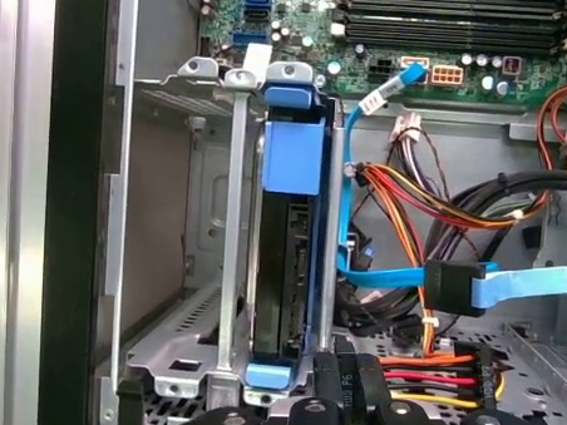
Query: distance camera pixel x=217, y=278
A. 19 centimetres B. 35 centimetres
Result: B
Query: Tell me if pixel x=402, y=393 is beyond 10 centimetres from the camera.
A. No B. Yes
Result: B
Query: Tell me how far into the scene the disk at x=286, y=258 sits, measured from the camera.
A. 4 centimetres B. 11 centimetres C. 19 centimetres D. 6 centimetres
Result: C
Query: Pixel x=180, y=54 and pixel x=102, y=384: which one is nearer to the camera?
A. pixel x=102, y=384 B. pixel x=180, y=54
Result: A
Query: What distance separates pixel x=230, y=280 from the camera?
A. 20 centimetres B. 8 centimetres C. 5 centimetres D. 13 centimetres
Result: A
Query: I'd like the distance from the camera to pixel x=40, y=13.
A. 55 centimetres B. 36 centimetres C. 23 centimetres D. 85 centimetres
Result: B
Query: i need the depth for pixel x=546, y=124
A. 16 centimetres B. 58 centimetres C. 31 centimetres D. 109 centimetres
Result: C
